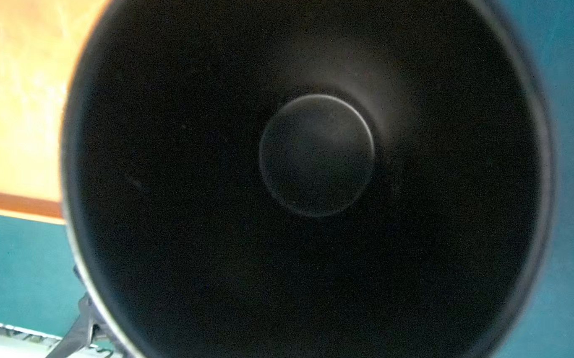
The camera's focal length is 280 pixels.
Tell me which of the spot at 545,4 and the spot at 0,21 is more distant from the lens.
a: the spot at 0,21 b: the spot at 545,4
a
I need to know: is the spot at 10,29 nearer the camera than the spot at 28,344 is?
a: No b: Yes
b
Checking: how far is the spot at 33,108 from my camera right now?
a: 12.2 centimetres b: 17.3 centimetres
b
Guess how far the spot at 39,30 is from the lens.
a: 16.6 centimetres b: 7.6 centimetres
a
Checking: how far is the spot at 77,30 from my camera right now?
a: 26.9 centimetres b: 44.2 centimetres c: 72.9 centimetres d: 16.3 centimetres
d
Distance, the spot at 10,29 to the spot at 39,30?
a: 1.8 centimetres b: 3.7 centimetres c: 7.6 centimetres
a
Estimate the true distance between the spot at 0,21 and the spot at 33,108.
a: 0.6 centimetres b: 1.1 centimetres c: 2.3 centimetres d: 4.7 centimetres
d
